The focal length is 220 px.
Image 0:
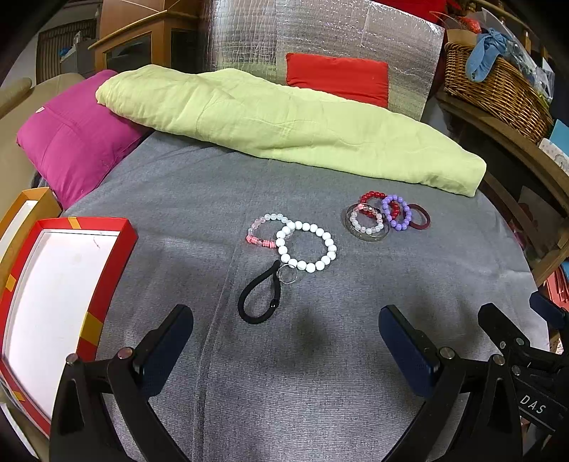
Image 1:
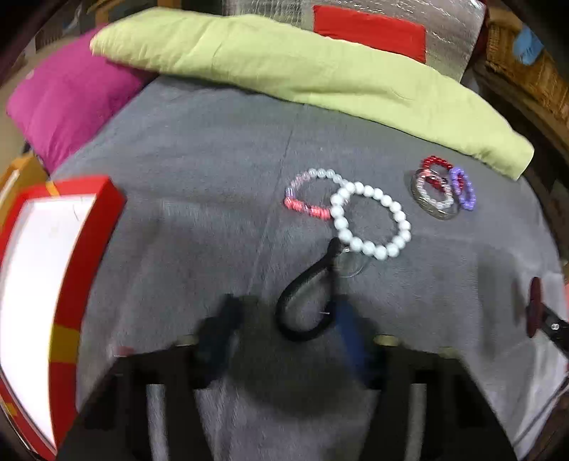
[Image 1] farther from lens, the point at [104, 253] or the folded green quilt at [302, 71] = folded green quilt at [302, 71]
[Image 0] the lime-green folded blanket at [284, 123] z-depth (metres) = 0.326
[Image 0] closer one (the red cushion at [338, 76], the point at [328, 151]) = point at [328, 151]
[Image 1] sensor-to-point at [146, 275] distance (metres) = 0.123
